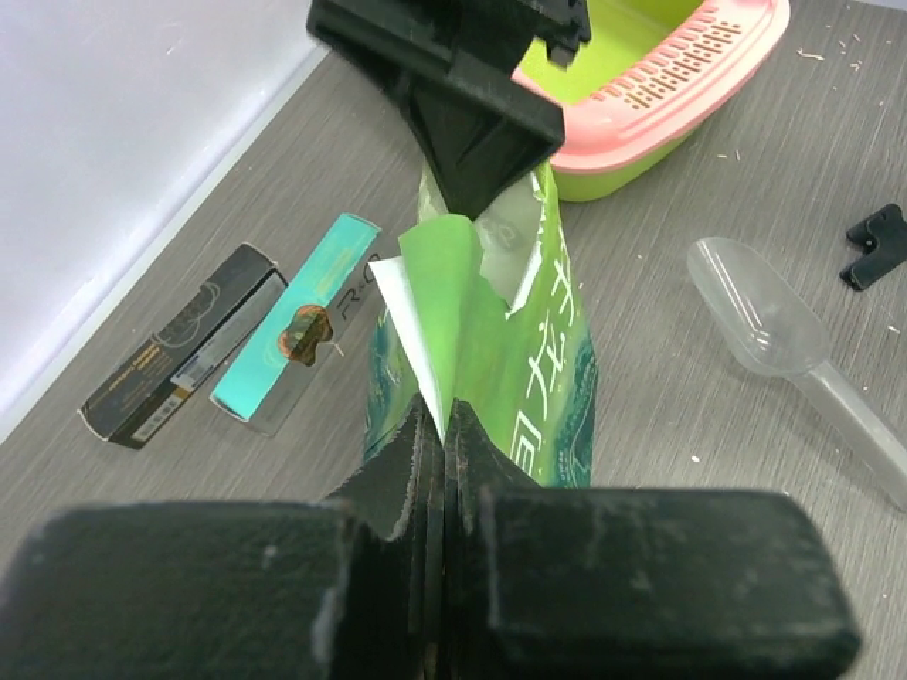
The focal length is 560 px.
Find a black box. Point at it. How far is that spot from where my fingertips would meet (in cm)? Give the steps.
Where the fingertips would meet: pixel (442, 411), depth: about 14.9 cm
Black box: pixel (128, 410), depth: about 42.2 cm
Ahead = object depth - fingertip depth = 42.2 - 14.9 = 27.3 cm
Right of the fingertips: about -24.6 cm
Down from the fingertips: about 3.3 cm
Straight-line distance = sqrt(ahead^2 + right^2 + down^2) = sqrt(27.3^2 + (-24.6)^2 + 3.3^2) = 36.9 cm
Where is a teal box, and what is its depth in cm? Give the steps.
Location: (272, 371)
Opposite edges: (239, 419), (373, 225)
Size in the image = sqrt((373 - 239)^2 + (419 - 225)^2) = 236 px
Real size: about 18.6 cm
Distance from the camera = focal length * real size / size in the image = 560 * 18.6 / 236 = 44.1 cm
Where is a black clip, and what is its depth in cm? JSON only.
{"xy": [880, 234], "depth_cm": 43.4}
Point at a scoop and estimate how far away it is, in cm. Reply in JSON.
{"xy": [775, 336], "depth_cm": 40.3}
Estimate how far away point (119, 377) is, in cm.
43.3
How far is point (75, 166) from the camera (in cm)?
48.0
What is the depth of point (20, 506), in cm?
45.2
